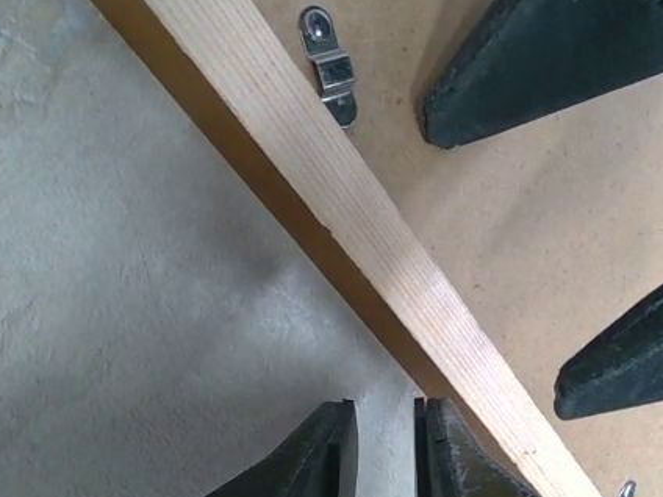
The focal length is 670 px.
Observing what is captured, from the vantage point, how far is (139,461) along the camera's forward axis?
0.133 metres

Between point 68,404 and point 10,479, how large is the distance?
16 mm

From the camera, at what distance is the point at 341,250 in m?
0.131

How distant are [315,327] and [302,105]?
51 millimetres

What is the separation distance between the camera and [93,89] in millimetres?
123

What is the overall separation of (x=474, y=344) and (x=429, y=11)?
2.89 inches

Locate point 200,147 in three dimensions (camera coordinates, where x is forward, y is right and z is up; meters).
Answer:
(0.134, -0.024, 0.019)

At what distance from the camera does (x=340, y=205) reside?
12.8 cm

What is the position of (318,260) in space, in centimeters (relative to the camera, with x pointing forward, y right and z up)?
(14.5, -0.2, -0.3)

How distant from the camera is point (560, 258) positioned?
0.576 ft

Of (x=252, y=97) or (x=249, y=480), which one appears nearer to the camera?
(x=249, y=480)

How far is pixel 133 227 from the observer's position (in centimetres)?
12.9

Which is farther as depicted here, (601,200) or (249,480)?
(601,200)

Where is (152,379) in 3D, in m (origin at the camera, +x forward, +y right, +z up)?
(0.133, -0.034, -0.025)

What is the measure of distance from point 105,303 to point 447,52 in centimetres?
8.8

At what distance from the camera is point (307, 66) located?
13.4 centimetres

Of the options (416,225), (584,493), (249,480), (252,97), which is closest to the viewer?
(249,480)

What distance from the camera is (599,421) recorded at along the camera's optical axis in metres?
0.192

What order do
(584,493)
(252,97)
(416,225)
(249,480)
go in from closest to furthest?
1. (249,480)
2. (252,97)
3. (416,225)
4. (584,493)

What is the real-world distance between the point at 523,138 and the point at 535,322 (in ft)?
0.159

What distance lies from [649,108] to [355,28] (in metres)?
0.099

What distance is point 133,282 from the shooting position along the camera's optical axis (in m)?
0.130

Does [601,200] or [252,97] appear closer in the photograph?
[252,97]
